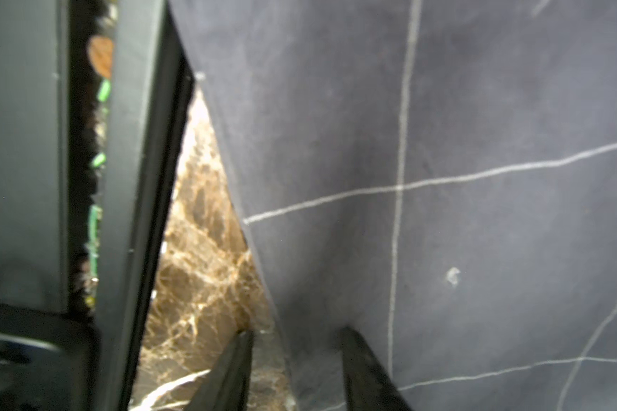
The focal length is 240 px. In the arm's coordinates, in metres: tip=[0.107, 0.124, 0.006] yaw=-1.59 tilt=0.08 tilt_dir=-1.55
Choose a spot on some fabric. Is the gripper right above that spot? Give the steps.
Fabric: pixel (426, 120)
Going straight down, the gripper lands at: (295, 339)
Gap right in the picture ~ 0.032 m
Gap up in the picture ~ 0.079 m
Picture right, in the arm's axes = (cos(yaw), sin(yaw)) = (cos(-1.59), sin(-1.59)) = (-0.019, -1.000)
Picture up, in the arm's axes = (-sin(yaw), cos(yaw)) = (1.000, -0.019)
Move = gap right * picture right + gap up * picture up = 0.032 * (-0.019, -1.000) + 0.079 * (1.000, -0.019) = (0.078, -0.034) m
New position = tip + move = (0.107, 0.124) + (0.078, -0.034) = (0.185, 0.090) m
Length of the move = sqrt(0.078**2 + (-0.034)**2) = 0.085 m
Lined up (within 0.02 m)? 0.085 >= 0.02, so no
